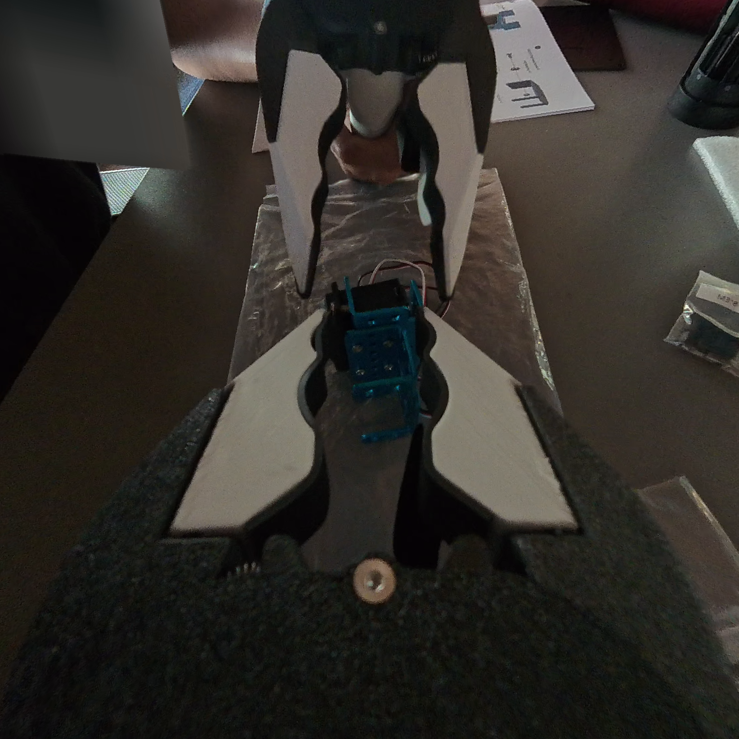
### Is the distance from the camera to the spot at (441,29) greater than the distance to the spot at (665,266)?
No.

### Does the spot at (321,668) or the spot at (454,247) sit farther from the camera?
The spot at (454,247) is more distant.

### From the viewpoint of this shot, is the spot at (55,678) under 20 millimeters away?
No.

### How far apart, point to point, are the spot at (454,247) and the spot at (55,678)?
It's about 162 millimeters.

### Tell me how far into the scene the spot at (361,504) sits, measured from the camera.
It's about 170 millimeters away.

### How much distance separates the camera from the spot at (356,43)?
Close to 150 millimeters.

### Between the spot at (356,43) and the spot at (321,668), how far is it?
They're about 206 millimeters apart.

